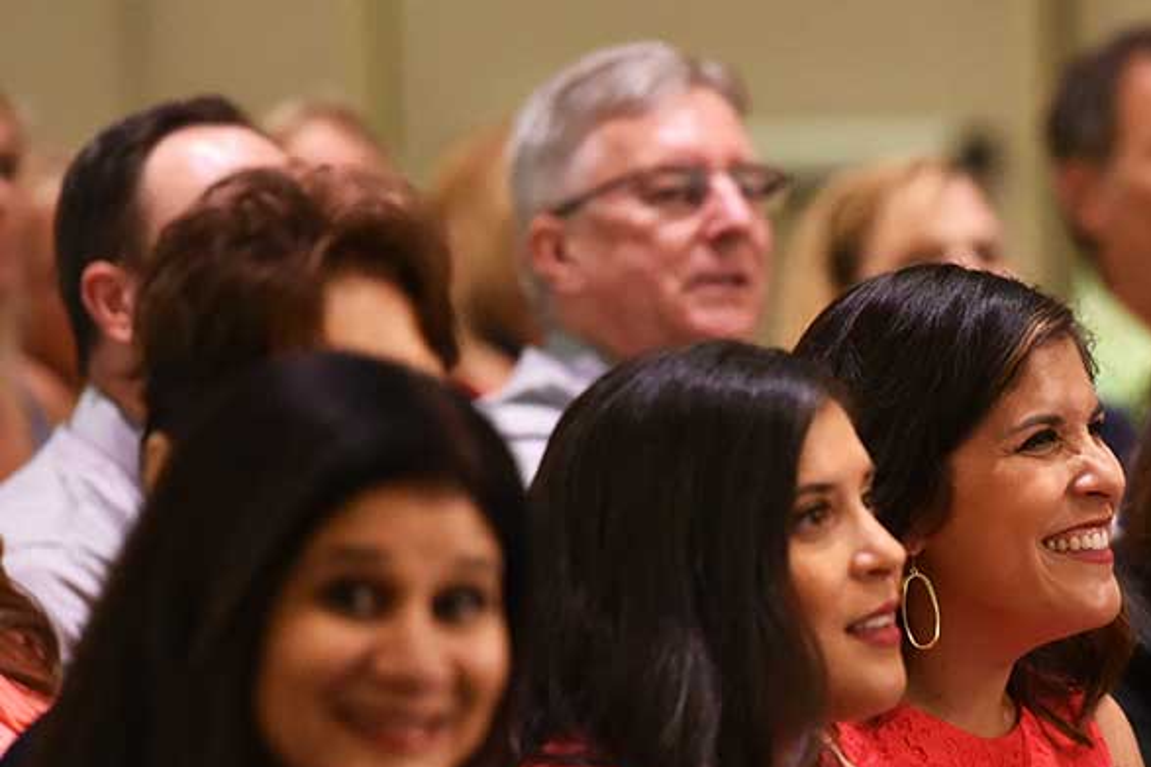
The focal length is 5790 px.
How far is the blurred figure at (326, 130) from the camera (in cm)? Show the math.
Edge pixels: (267, 127), (378, 137)
True size: about 19.1 cm
Size in the image = sqrt((378 - 267)^2 + (137 - 127)^2) = 111 px
Depth = focal length * true size / size in the image = 5790 * 19.1 / 111 = 996.3 cm
